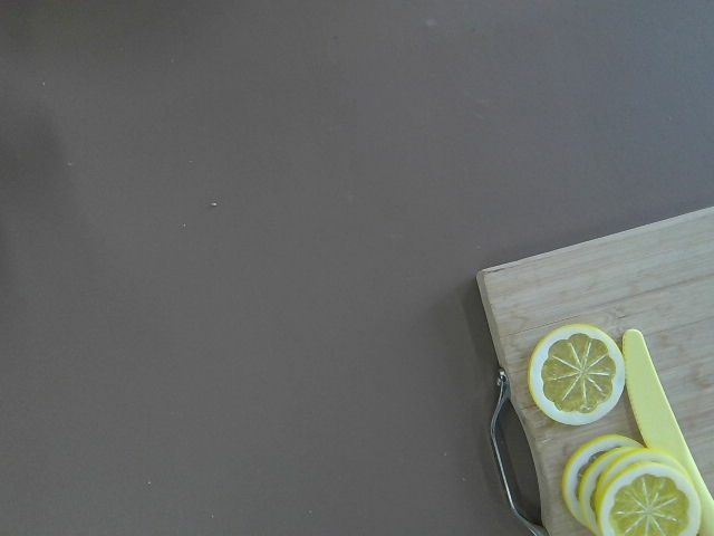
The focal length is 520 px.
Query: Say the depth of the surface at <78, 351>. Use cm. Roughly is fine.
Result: ~31 centimeters
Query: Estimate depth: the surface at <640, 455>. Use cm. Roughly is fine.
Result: ~30 centimeters
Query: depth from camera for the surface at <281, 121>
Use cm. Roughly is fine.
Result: ~32 centimeters
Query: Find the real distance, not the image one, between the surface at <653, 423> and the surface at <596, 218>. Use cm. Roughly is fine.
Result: ~13 centimeters
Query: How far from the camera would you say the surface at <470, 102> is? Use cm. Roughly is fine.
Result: ~33 centimeters
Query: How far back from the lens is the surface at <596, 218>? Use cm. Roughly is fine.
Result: ~33 centimeters
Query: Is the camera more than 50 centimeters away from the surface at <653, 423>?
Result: Nope
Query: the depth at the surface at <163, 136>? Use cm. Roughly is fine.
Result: ~32 centimeters
